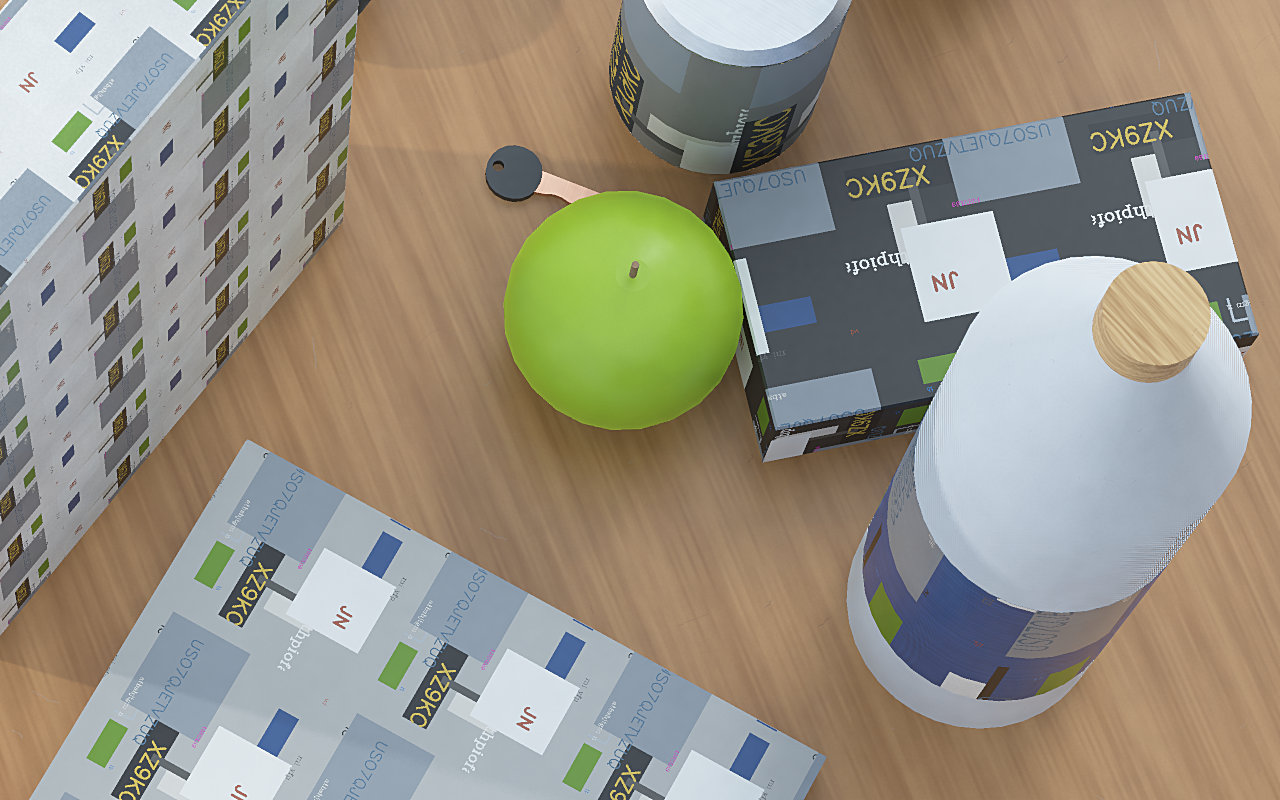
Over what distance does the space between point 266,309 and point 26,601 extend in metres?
0.13

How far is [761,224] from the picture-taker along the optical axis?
1.49 m

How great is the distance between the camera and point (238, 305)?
1.46m

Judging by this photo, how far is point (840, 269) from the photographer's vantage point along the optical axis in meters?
1.49

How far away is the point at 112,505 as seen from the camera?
148.3 cm

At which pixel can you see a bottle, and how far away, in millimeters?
(1047, 487), 1255 millimeters

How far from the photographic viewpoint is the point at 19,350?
124.5 centimetres

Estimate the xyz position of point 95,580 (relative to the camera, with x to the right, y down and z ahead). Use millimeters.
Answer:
(-183, 61, 1474)

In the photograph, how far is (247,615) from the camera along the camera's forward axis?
1.45 metres

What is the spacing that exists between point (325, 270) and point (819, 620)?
208 millimetres

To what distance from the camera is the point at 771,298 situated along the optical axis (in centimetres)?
148.4

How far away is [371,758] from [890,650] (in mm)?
175

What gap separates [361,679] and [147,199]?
0.24 meters

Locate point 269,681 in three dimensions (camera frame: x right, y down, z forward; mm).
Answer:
(-121, 92, 1441)

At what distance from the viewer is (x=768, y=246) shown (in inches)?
58.64
